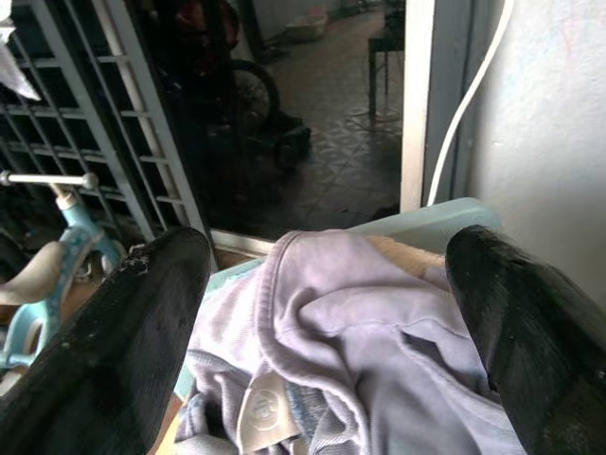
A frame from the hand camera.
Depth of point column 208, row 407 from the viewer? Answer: 0.225m
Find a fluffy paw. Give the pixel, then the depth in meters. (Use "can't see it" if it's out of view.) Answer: can't see it
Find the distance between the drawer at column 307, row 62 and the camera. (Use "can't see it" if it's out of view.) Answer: can't see it
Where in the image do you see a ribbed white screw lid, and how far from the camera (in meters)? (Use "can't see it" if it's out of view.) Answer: can't see it
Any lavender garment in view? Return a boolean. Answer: true
